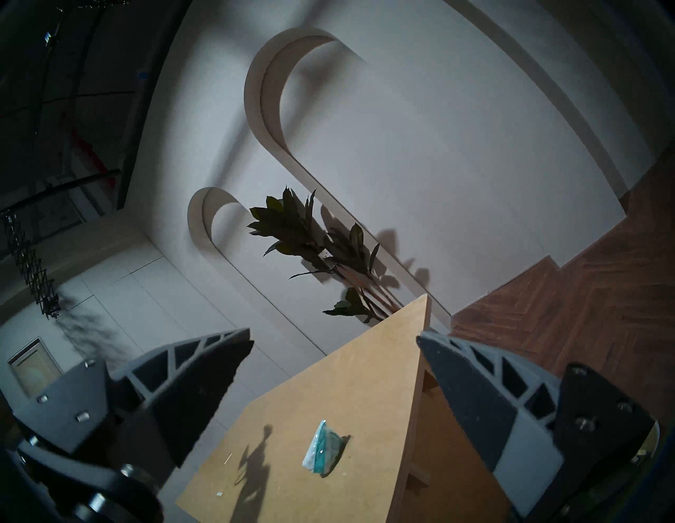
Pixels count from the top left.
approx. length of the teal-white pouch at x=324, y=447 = 7.5 centimeters.
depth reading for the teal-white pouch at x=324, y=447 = 40.3 centimeters.
